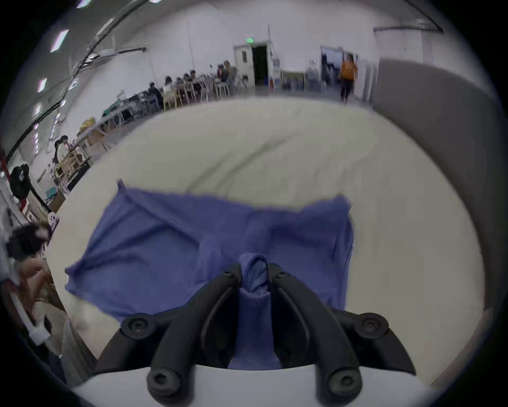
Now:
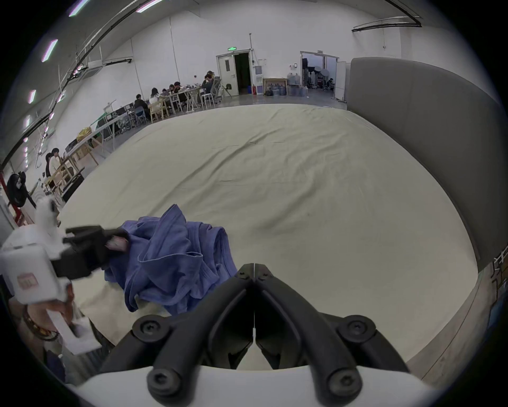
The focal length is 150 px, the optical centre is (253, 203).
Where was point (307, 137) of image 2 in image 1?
[337, 142]
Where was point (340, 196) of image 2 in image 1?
[379, 235]
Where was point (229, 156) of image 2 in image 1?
[243, 162]
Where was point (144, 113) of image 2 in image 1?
[157, 101]
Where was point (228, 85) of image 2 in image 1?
[245, 77]
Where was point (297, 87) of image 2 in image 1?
[315, 82]
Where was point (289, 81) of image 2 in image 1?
[307, 75]
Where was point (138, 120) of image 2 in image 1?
[151, 108]
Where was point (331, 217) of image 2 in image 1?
[368, 267]
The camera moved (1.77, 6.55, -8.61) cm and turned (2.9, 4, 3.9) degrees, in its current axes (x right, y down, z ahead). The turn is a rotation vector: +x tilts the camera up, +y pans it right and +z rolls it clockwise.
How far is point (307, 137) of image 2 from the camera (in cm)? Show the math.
Same point in image 1: (337, 142)
Lens distortion: too large to triangulate
Depth by eye ≈ 51.7 cm
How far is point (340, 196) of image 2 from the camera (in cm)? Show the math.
Same point in image 1: (379, 235)
Lens distortion: too large to triangulate
Depth by eye ≈ 29.4 cm
